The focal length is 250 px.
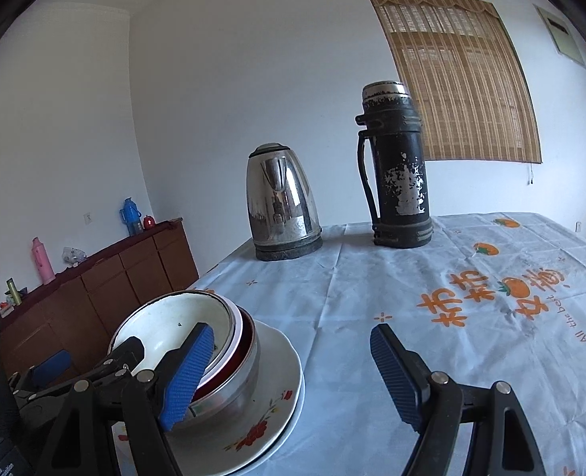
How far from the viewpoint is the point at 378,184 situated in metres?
0.462

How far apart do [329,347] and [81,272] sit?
1827mm

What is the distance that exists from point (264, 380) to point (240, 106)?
201.7 cm

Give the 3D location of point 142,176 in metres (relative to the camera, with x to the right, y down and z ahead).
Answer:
(-1.659, -0.727, 2.295)

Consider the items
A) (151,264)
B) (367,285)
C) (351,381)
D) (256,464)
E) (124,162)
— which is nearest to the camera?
(256,464)

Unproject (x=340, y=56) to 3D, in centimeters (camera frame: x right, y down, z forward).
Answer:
(34.6, -134.6, 140.7)

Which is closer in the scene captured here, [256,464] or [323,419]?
[256,464]

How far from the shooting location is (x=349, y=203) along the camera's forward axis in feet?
5.768

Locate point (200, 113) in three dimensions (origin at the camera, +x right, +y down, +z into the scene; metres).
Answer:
(-0.812, -1.123, 1.872)

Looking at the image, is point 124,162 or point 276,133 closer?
point 276,133

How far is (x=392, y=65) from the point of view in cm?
132.8

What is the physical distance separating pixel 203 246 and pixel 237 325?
2346mm

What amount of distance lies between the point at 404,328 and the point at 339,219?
161.7cm

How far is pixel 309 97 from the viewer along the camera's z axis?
1585 mm

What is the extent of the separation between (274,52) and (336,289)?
1954 mm

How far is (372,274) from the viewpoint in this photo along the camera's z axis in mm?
372

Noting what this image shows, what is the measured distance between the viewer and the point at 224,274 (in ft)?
1.633

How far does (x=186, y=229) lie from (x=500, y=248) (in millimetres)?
2483

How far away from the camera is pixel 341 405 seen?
16.2 centimetres

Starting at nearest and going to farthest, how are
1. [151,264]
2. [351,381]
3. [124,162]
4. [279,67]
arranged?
[351,381] → [279,67] → [151,264] → [124,162]

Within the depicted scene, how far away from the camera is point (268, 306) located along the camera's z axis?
34.2 centimetres

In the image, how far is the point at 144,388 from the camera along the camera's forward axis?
0.065 m
